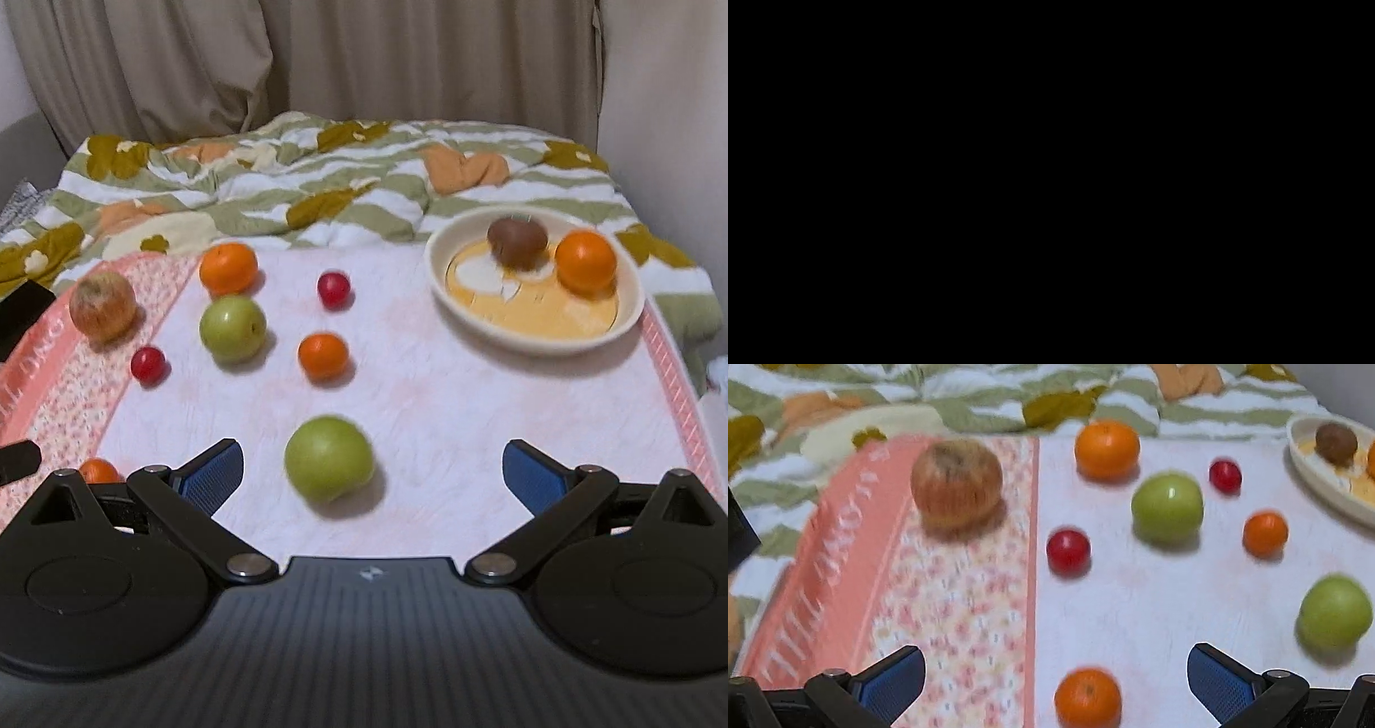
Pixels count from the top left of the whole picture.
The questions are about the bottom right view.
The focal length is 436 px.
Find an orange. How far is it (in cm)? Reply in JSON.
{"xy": [1088, 703], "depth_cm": 21.1}
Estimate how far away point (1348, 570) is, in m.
0.309
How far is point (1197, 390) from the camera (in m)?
0.945
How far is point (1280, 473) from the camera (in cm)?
40.4
